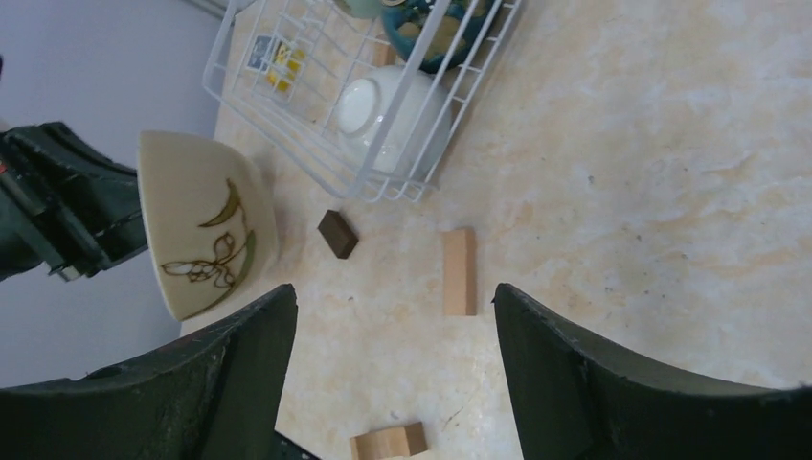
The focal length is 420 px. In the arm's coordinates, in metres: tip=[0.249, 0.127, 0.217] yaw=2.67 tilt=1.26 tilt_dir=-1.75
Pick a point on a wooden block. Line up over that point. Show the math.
Wooden block: at (458, 239)
Where the gripper would land: (589, 321)
Error right in the picture ≈ -0.099 m
Error up in the picture ≈ 0.075 m
Picture right, in the arm's axes = (cos(yaw), sin(yaw)) = (cos(2.67), sin(2.67)) = (-0.891, 0.454)
Picture up, in the arm's axes = (-sin(yaw), cos(yaw)) = (-0.454, -0.891)
Move = error right * picture right + error up * picture up = -0.099 * (-0.891, 0.454) + 0.075 * (-0.454, -0.891) = (0.054, -0.112) m
Goal = tip + move = (0.249, 0.127) + (0.054, -0.112) = (0.303, 0.015) m
Distance to move = sqrt(0.054^2 + (-0.112)^2) = 0.124 m
Lined up before the move (within 0.02 m)? 0.124 >= 0.02, so no
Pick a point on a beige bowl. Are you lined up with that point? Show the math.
Beige bowl: at (207, 206)
Where the gripper would land: (589, 321)
Error right in the picture ≈ -0.115 m
Error up in the picture ≈ 0.052 m
Picture right, in the arm's axes = (cos(yaw), sin(yaw)) = (cos(2.67), sin(2.67)) = (-0.891, 0.454)
Picture up, in the arm's axes = (-sin(yaw), cos(yaw)) = (-0.454, -0.891)
Move = error right * picture right + error up * picture up = -0.115 * (-0.891, 0.454) + 0.052 * (-0.454, -0.891) = (0.079, -0.099) m
Goal = tip + move = (0.249, 0.127) + (0.079, -0.099) = (0.328, 0.028) m
Distance to move = sqrt(0.079^2 + (-0.099)^2) = 0.127 m
Lined up (within 0.02 m)? 0.127 >= 0.02, so no
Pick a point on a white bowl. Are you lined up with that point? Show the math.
White bowl: at (365, 101)
Where the gripper would land: (589, 321)
Error right in the picture ≈ -0.136 m
Error up in the picture ≈ 0.189 m
Picture right, in the arm's axes = (cos(yaw), sin(yaw)) = (cos(2.67), sin(2.67)) = (-0.891, 0.454)
Picture up, in the arm's axes = (-sin(yaw), cos(yaw)) = (-0.454, -0.891)
Move = error right * picture right + error up * picture up = -0.136 * (-0.891, 0.454) + 0.189 * (-0.454, -0.891) = (0.035, -0.230) m
Goal = tip + move = (0.249, 0.127) + (0.035, -0.230) = (0.284, -0.103) m
Distance to move = sqrt(0.035^2 + (-0.230)^2) = 0.233 m
Lined up (within 0.02 m)? 0.233 >= 0.02, so no
